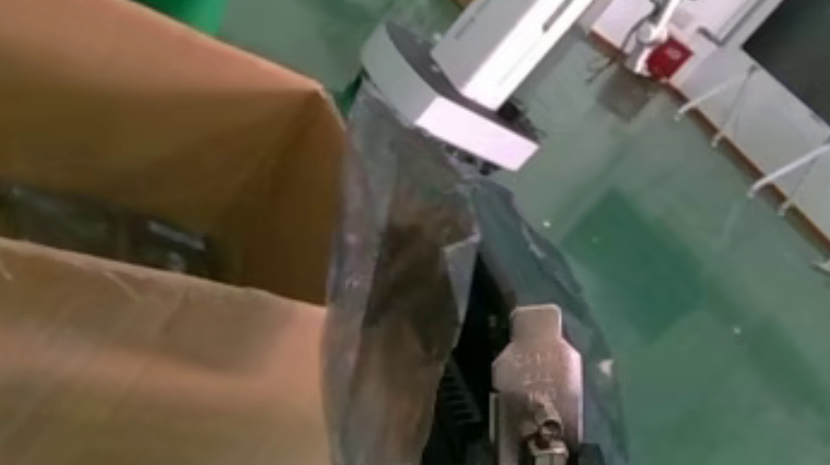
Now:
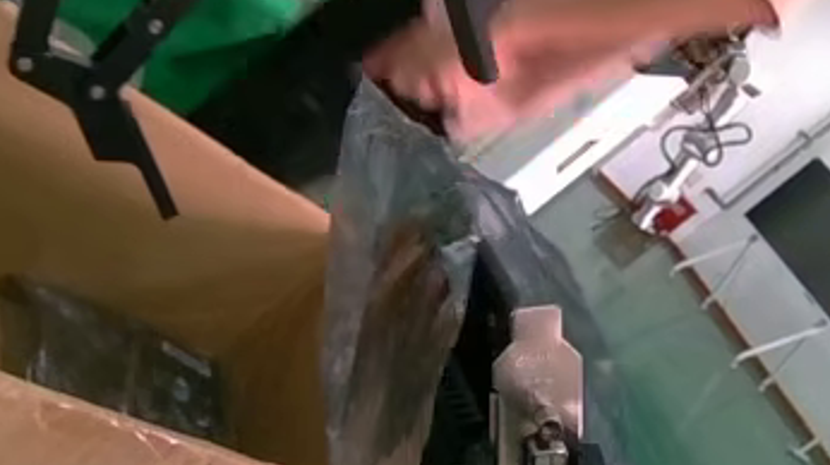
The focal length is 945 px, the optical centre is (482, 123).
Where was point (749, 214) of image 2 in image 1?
[745, 46]
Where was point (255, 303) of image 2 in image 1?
[233, 171]
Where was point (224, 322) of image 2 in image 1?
[207, 195]
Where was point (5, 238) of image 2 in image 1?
out of view
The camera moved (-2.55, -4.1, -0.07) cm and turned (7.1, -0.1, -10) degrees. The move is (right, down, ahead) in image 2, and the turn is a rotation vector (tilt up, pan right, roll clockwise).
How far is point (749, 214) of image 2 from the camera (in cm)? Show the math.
In image 1: (745, 46)
Lens distortion: small
Corrected for the turn = (745, 46) rotated by (-7.1, 0.1, 10) degrees = (746, 210)
Disparity in y = 210 - 214 = -4 px, too small to triangulate
Depth ≈ 738.5 cm
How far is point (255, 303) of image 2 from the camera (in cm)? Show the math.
In image 1: (233, 171)
Lens distortion: small
Corrected for the turn = (233, 171) rotated by (-7.1, 0.1, 10) degrees = (217, 244)
Disparity in y = 244 - 303 = -59 px
Pixels from centre = 244 - 123 = 121 px
Depth = (focal length × move down - pixels from centre × move ahead) / disparity = (945 × (-4.1) - 121 × (-0.07)) / (-59) = (-3874.5 - (-8.47)) / (-59) = -3866.03 / (-59) = 65.5 cm
